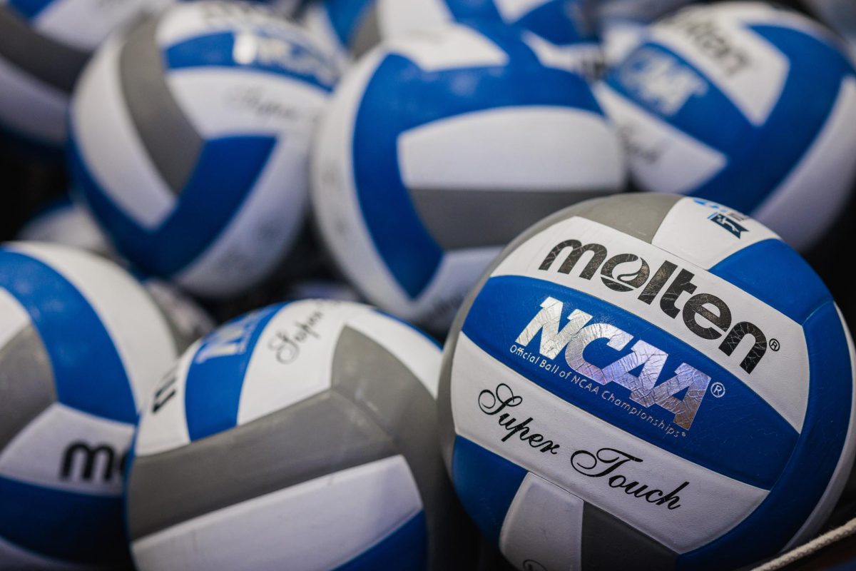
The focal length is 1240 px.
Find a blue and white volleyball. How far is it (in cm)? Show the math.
Pixel: (451, 163)
Edges: (330, 250), (574, 73)
Size in the image = sqrt((574 - 330)^2 + (250 - 73)^2) = 301 px
Real size: about 20.3 cm
Distance = focal length * real size / size in the image = 1240 * 20.3 / 301 = 83.6 cm
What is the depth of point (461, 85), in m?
0.83
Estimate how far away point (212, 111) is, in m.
0.91
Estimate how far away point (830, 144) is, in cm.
87.8
